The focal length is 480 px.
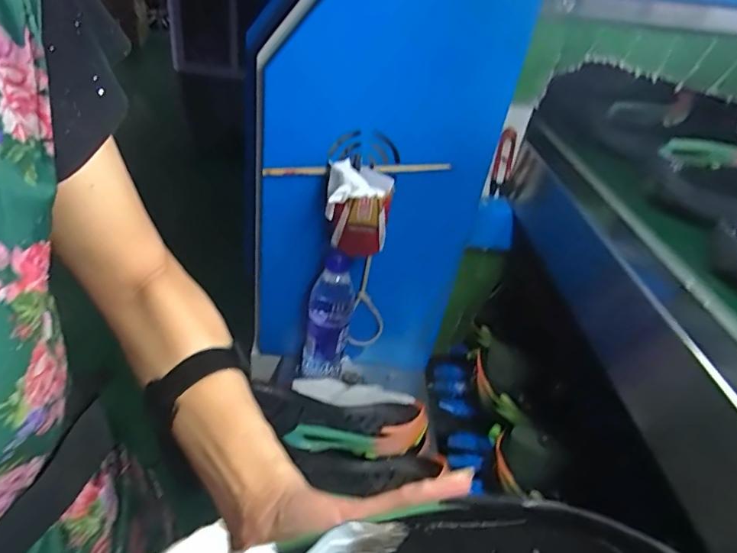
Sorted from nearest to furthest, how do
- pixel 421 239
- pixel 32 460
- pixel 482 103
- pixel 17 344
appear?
pixel 17 344, pixel 32 460, pixel 482 103, pixel 421 239

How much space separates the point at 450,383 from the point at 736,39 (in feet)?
1.917

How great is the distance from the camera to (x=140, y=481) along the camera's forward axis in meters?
0.374

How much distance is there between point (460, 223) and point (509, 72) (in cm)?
20.5

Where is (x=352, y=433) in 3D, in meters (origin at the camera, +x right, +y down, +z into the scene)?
(-0.021, 0.192, 0.583)

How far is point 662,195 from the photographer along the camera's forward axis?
50.1cm

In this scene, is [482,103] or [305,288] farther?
[305,288]

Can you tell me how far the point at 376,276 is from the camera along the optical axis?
0.780 meters

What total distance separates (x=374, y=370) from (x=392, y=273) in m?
0.161

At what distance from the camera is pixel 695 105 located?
72.0 cm

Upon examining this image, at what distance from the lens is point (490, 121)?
580 mm

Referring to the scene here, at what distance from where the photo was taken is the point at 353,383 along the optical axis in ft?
2.427

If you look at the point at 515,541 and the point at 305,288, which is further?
the point at 305,288

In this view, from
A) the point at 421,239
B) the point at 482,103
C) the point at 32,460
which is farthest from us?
the point at 421,239

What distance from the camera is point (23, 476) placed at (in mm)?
239

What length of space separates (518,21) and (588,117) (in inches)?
9.13

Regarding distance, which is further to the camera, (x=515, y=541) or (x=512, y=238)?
(x=512, y=238)

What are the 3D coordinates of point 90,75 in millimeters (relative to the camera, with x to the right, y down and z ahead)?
(-151, -109, 245)

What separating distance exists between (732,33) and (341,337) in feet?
1.929

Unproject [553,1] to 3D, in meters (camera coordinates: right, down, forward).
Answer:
(0.198, -0.298, 0.540)

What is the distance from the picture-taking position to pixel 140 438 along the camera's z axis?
0.387 metres

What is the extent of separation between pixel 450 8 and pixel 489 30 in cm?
4.9

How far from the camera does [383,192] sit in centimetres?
54.9
